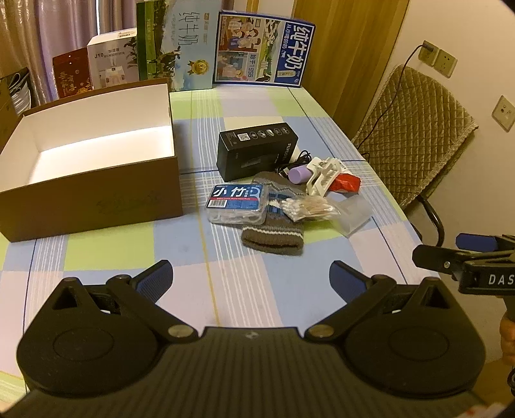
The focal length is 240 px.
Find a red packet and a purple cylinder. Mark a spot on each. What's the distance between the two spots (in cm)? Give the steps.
Red packet: at (346, 185), depth ≈ 41.0 cm
Purple cylinder: at (299, 175), depth ≈ 39.6 cm
Difference in the image plane ≈ 9.3 cm
Depth difference = 41.0 − 39.6 = 1.4 cm
Distance = √(difference in the image plane² + depth difference²) = √(9.3² + 1.4²) = 9.4 cm
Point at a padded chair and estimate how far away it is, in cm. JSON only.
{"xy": [415, 128], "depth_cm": 71.4}
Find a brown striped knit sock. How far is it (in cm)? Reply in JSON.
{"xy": [274, 234], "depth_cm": 32.6}
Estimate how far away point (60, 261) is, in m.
0.266
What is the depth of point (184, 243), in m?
0.324
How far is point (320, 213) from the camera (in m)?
0.342
